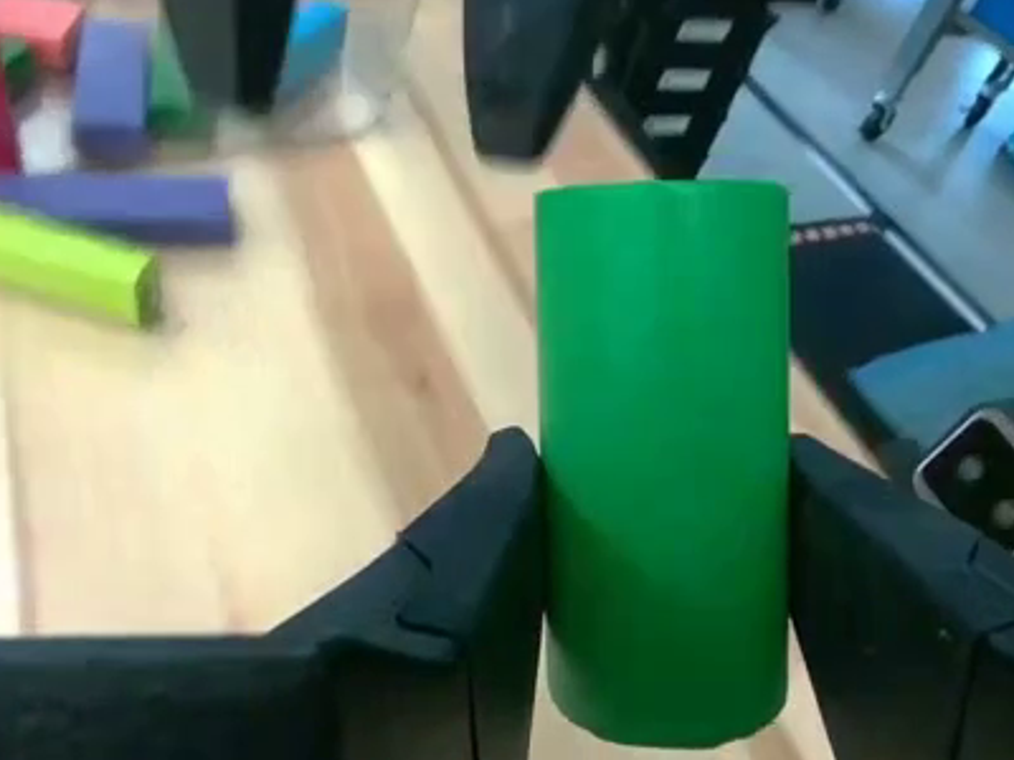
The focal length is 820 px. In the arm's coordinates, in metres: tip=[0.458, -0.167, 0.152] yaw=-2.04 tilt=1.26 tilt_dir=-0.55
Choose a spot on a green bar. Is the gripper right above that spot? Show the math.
Green bar: at (665, 249)
Spot straight below the gripper: (656, 477)
Offset right in the picture ~ -0.011 m
Offset up in the picture ~ -0.005 m (measured in the arm's xy plane; from this camera angle, the point appears above the landing spot)
Picture right, in the arm's axes = (cos(yaw), sin(yaw)) = (cos(-2.04), sin(-2.04)) = (-0.452, -0.892)
Picture up, in the arm's axes = (-sin(yaw), cos(yaw)) = (0.892, -0.452)
Move = offset right * picture right + offset up * picture up = -0.011 * (-0.452, -0.892) + (-0.005) * (0.892, -0.452) = (0.001, 0.012) m
Goal = tip + move = (0.458, -0.167) + (0.001, 0.012) = (0.459, -0.155) m
Distance to move = sqrt(0.001**2 + 0.012**2) = 0.012 m
Lined up (within 0.02 m)? 0.012 < 0.02, so yes
